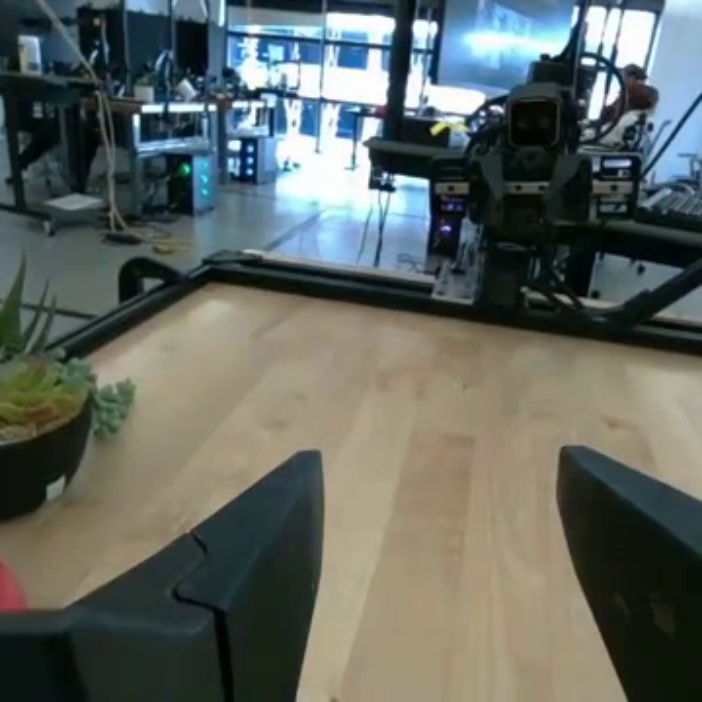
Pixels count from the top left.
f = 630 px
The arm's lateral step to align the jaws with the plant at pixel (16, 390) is 20.0 centimetres left.
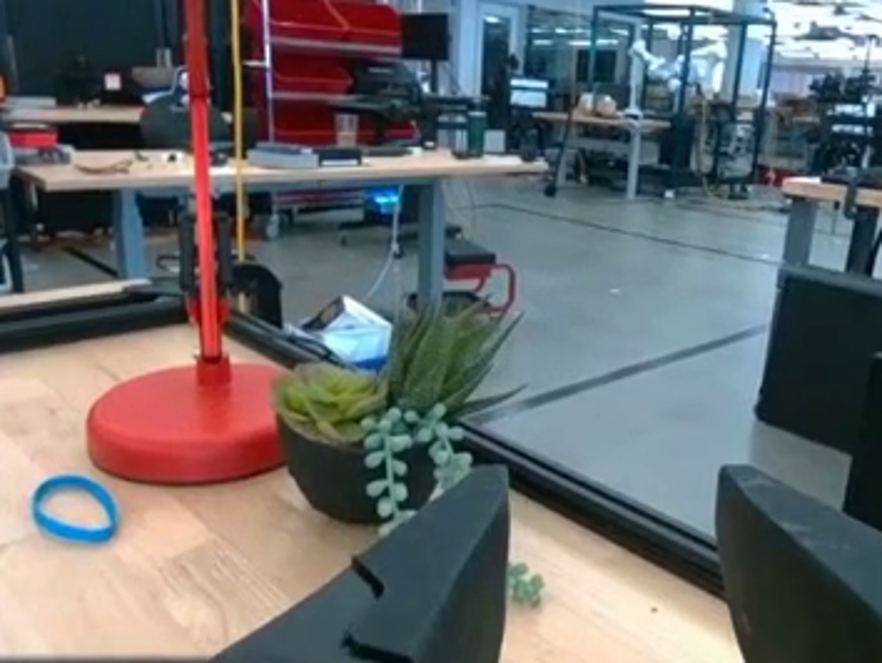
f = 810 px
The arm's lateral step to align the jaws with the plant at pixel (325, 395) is 12.2 centimetres left.
